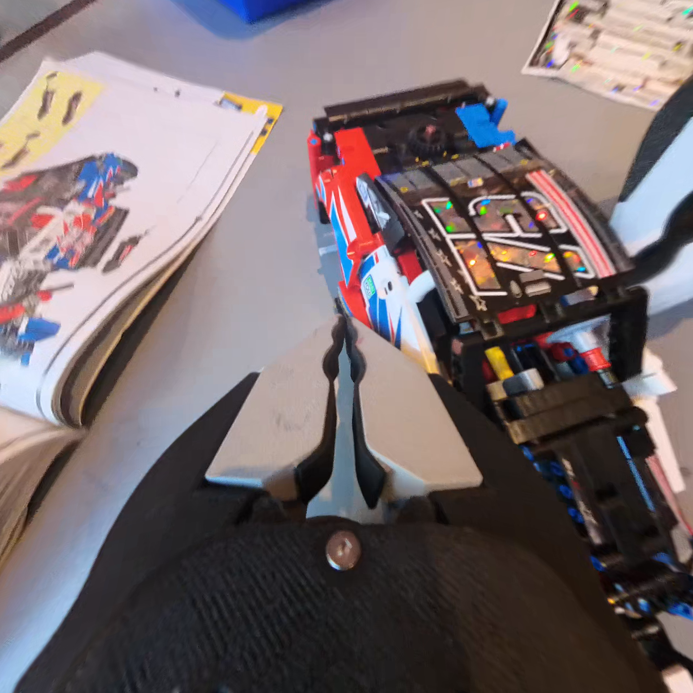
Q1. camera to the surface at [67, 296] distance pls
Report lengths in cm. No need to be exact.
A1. 15 cm, roughly.

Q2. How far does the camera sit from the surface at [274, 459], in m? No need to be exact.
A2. Its depth is about 0.07 m.

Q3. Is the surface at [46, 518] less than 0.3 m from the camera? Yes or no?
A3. yes

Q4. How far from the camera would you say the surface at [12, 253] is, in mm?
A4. 156 mm.

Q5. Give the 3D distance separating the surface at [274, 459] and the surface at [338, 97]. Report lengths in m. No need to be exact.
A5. Approximately 0.29 m.

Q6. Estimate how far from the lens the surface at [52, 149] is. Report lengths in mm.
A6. Around 213 mm.

